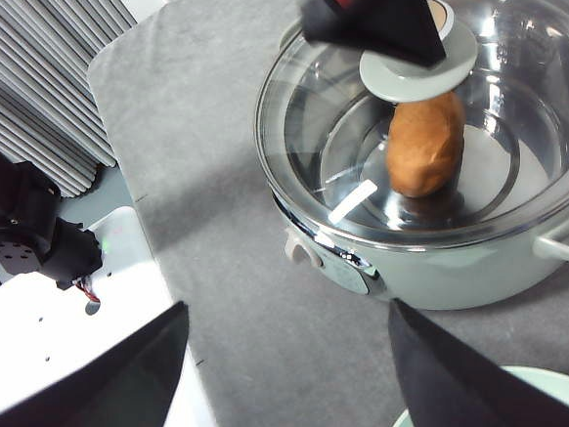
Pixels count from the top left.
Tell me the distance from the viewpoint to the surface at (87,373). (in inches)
approx. 3.4 inches
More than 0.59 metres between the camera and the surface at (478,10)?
no
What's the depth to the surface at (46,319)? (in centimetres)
approx. 49.9 centimetres
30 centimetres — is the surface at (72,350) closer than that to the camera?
no
